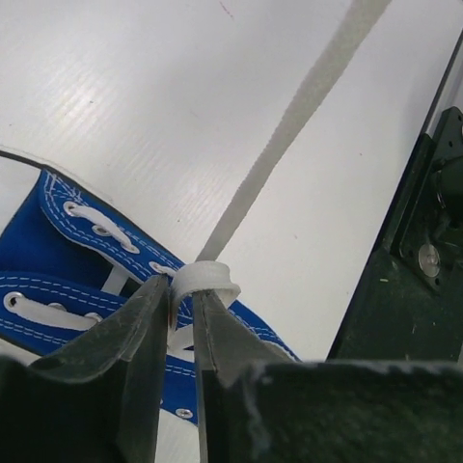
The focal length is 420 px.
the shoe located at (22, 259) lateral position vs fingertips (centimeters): 6.8 to the left
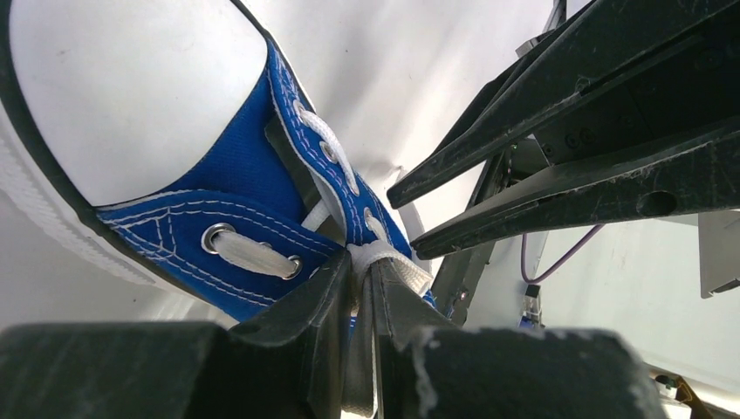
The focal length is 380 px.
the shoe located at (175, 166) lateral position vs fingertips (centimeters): 4.4 to the left
